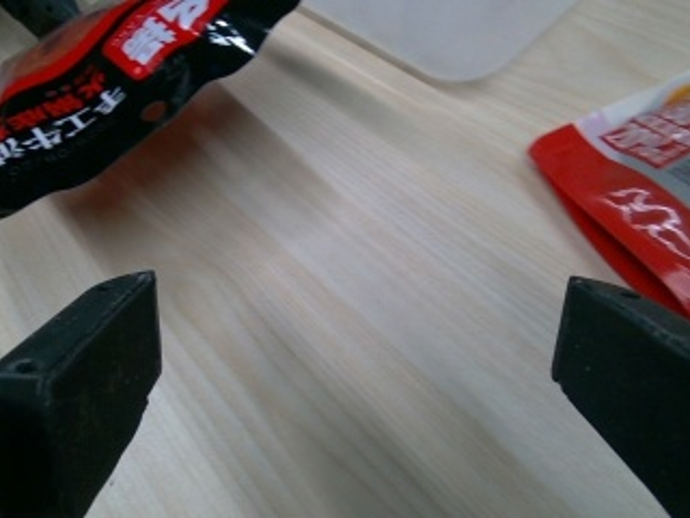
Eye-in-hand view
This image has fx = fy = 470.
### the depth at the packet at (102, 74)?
The packet at (102, 74) sits 14.1 cm from the camera.

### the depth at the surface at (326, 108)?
The estimated depth of the surface at (326, 108) from the camera is 18.8 cm.

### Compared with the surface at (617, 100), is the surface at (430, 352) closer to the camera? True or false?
true

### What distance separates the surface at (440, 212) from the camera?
The distance between the lens and the surface at (440, 212) is 16.1 cm.

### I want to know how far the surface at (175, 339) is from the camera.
Along the camera's viewing axis, the surface at (175, 339) is 14.6 cm out.

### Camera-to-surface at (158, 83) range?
The depth of the surface at (158, 83) is 13.4 cm.

